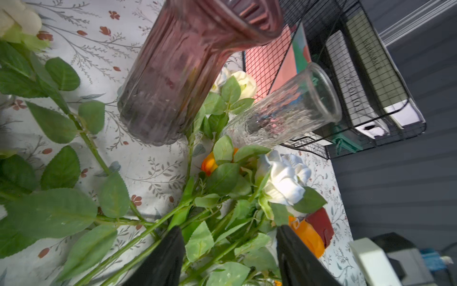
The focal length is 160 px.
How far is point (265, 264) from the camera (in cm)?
24.8
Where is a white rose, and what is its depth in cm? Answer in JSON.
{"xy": [284, 191], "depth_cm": 21.0}
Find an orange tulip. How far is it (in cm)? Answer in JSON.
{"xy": [302, 228], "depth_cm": 32.3}
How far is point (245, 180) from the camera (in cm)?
24.3
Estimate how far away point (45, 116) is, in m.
0.147
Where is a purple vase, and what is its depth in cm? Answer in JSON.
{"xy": [200, 31], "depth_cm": 11.2}
